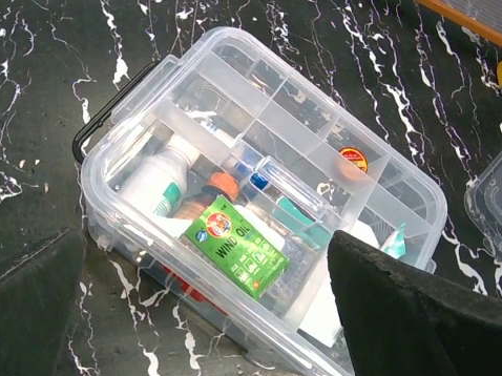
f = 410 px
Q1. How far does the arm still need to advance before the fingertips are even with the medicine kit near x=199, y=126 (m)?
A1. about 0.110 m

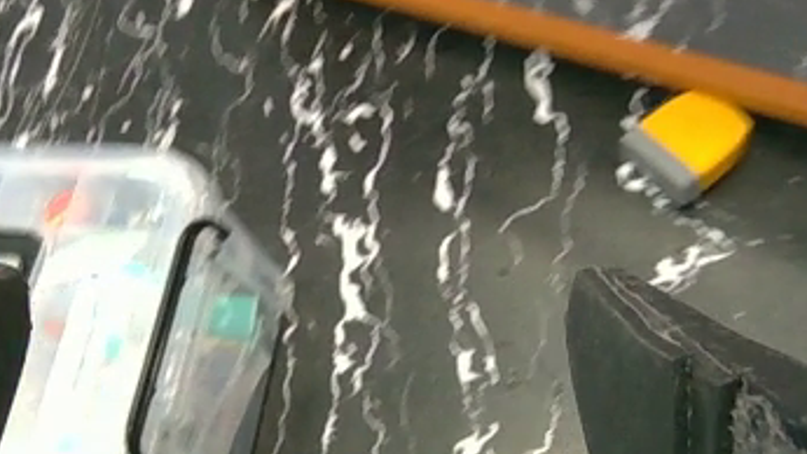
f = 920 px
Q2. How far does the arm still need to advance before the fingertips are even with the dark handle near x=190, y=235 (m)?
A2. about 0.150 m

